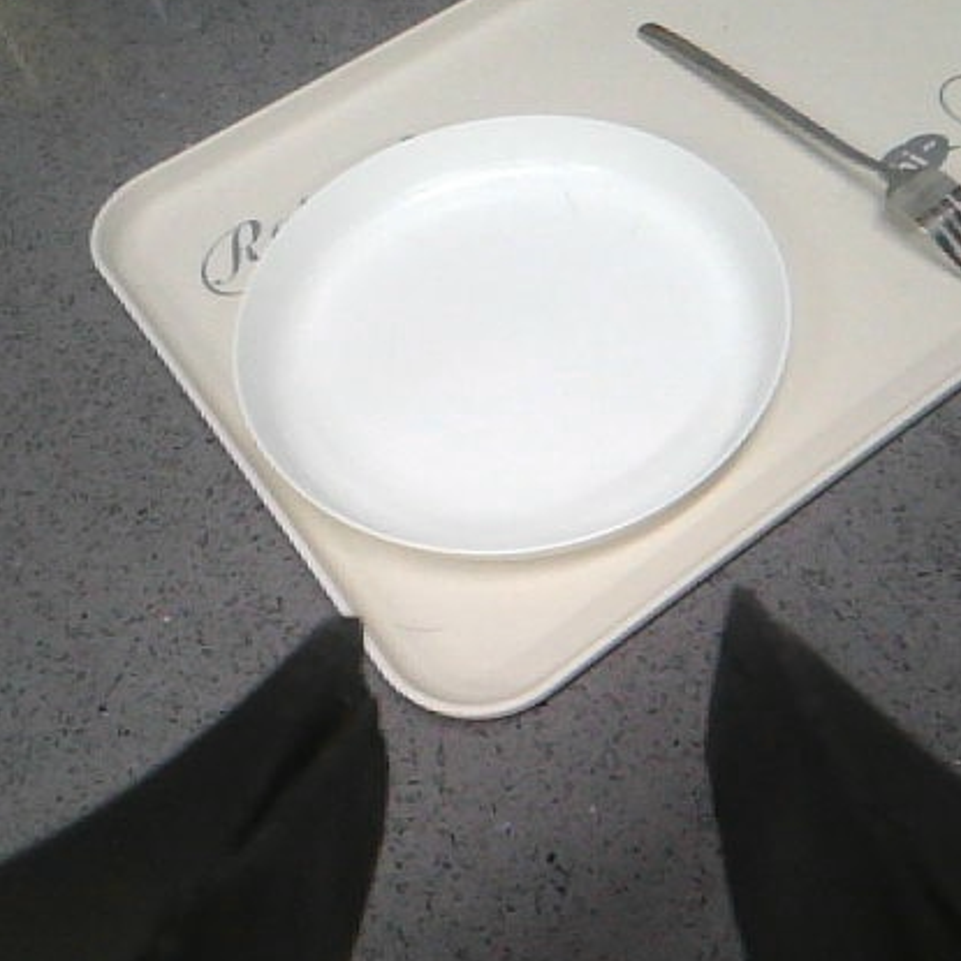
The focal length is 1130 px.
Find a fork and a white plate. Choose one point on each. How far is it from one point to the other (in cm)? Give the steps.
Fork: at (927, 200), depth ≈ 38.5 cm
White plate: at (515, 336), depth ≈ 38.8 cm
Difference in the image plane ≈ 14.7 cm
Depth difference = 38.8 - 38.5 = 0.3 cm
Distance = √(difference in the image plane² + depth difference²) = √(14.7² + 0.3²) = 14.7 cm
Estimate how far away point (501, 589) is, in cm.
33.8
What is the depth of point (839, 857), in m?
0.086
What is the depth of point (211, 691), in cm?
33.1
